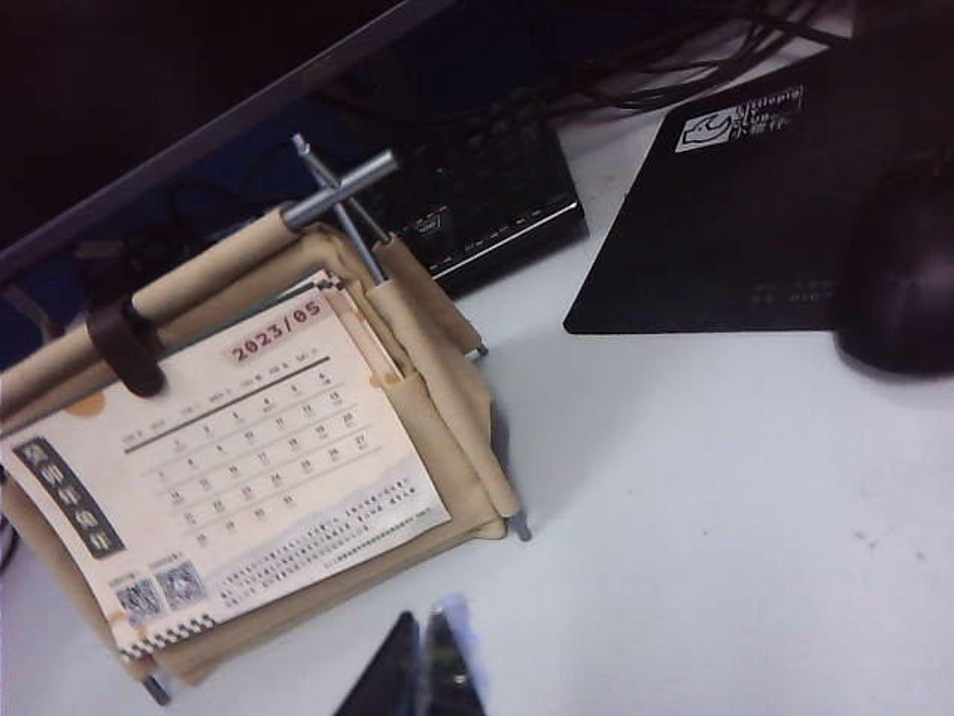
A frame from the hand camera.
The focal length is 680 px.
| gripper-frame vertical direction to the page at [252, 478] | down |
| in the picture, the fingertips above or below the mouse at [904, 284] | below |
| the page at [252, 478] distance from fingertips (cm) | 20 |
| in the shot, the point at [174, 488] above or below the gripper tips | above |
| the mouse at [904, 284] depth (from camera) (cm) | 24 |
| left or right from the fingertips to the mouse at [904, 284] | right |
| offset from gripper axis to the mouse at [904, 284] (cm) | 15 right; 2 down |
